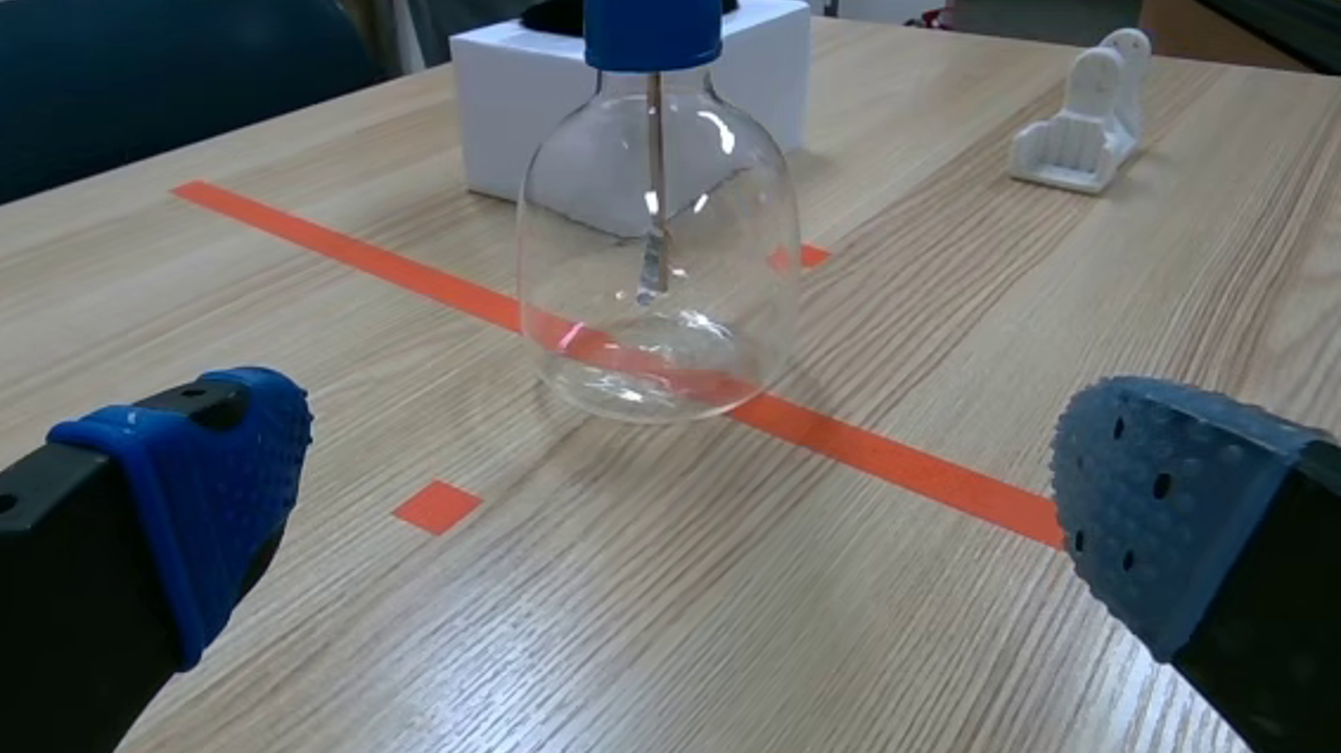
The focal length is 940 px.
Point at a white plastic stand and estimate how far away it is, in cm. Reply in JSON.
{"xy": [1074, 147], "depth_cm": 45.3}
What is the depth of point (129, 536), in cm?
8.3
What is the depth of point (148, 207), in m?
0.496
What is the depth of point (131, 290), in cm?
41.0
